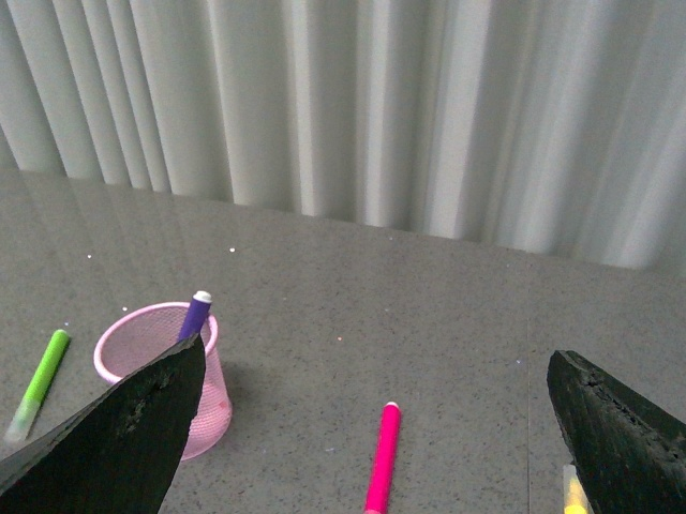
### If you number the objects in this photo along a horizontal line so that the green marker at (34,395) gets a larger number than the cup at (146,332), do you start counting from the left or right?
right

### If the arm must stay on the far side of the pink pen at (382,470) from the green marker at (34,395), which side of the pink pen at (382,470) should it be on, right or left?
right

### Reading the image line by line, starting at the top like a page of text, which of the pink pen at (382,470) or the cup at (146,332) comes later?
the pink pen

### Taking image rows numbered from the top, is the row of the pink pen at (382,470) minus the row of the cup at (146,332) positive or negative?
positive

### If something is placed just left of the pink pen at (382,470) in the picture, is it on the side of the pink pen at (382,470) that faces the cup at (146,332)?
yes

